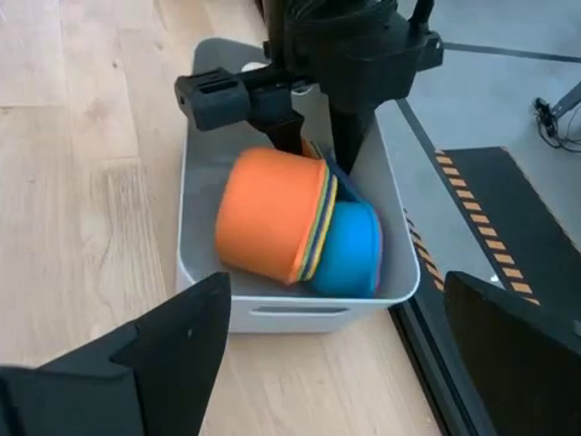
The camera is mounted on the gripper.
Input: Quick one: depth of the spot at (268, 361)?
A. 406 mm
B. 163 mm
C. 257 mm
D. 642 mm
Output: C. 257 mm
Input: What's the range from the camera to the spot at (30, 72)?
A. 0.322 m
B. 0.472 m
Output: A. 0.322 m
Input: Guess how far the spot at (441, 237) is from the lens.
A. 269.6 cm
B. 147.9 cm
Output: B. 147.9 cm
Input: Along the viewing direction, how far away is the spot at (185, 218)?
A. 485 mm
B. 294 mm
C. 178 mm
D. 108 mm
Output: B. 294 mm
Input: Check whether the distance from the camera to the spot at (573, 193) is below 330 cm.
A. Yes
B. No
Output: A. Yes
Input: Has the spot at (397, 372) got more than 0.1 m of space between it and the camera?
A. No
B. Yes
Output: B. Yes
